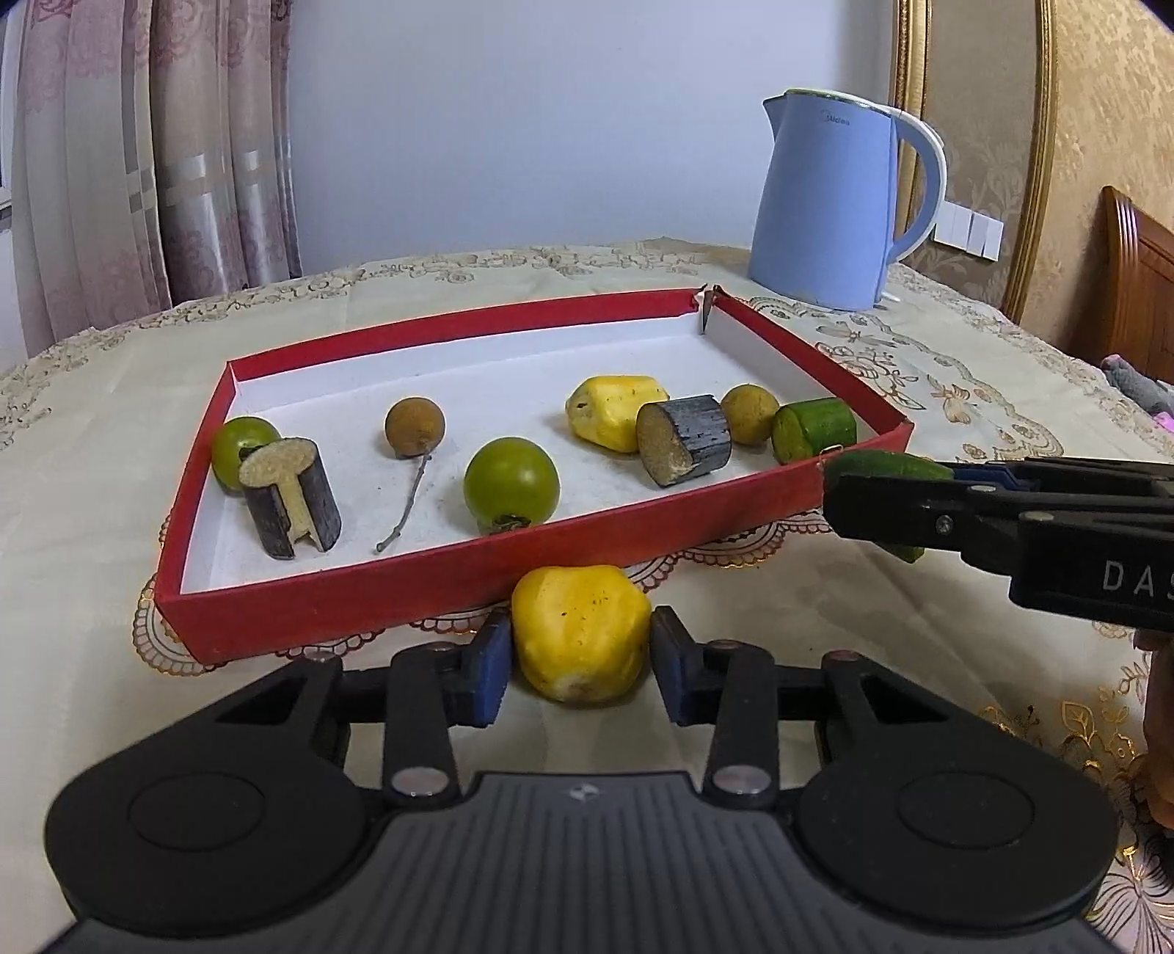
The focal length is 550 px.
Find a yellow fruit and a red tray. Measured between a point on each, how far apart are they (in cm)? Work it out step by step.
Yellow fruit: at (580, 635), depth ≈ 13.8 cm
Red tray: at (441, 591), depth ≈ 16.3 cm
Gap across the image ≈ 4.3 cm
Depth gap = 16.3 − 13.8 = 2.5 cm
Straight-line distance = √(gap across the image² + depth gap²) = √(4.3² + 2.5²) = 5.0 cm
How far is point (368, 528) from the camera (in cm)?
20.2
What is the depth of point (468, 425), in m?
0.264
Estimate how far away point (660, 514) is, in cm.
18.0
